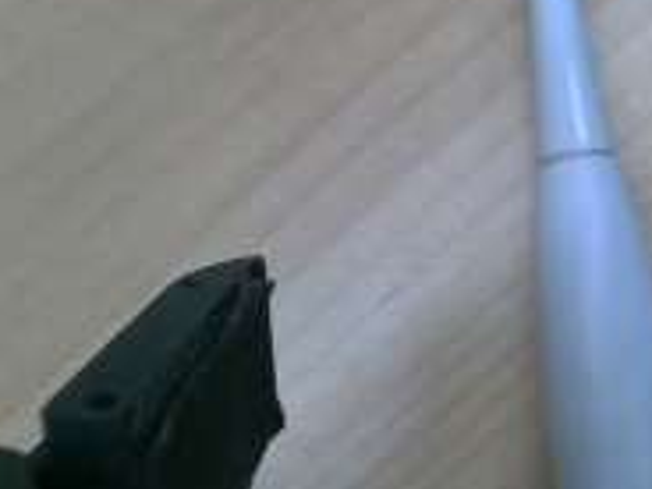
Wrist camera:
Is point <182, 154> more in the foreground than point <494, 359>? Write 1 for yes and 0 for no.
0
What is the depth value of point <93, 331>?
7.2 inches
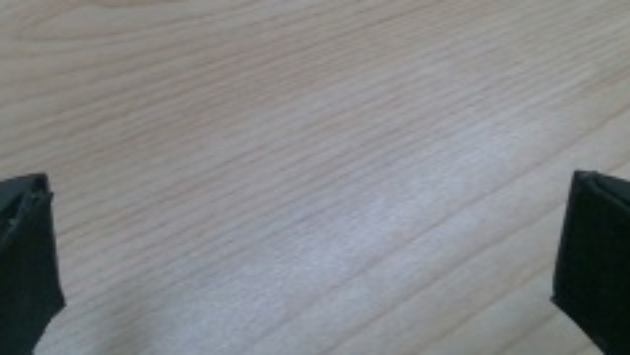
Is point <97, 204> more in the foreground than point <543, 68>? Write 1 for yes and 0 for no.
1
What is the depth value of point <505, 33>?
6.7 inches
